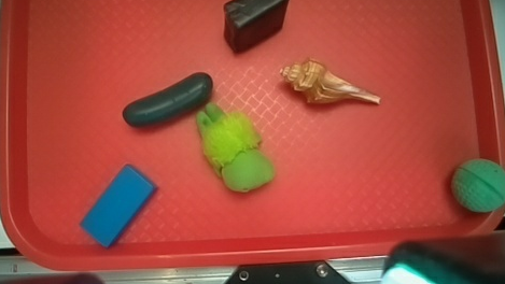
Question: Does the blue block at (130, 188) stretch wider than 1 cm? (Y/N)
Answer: Y

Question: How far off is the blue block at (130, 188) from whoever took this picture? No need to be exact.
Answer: Roughly 28 cm from the viewpoint.

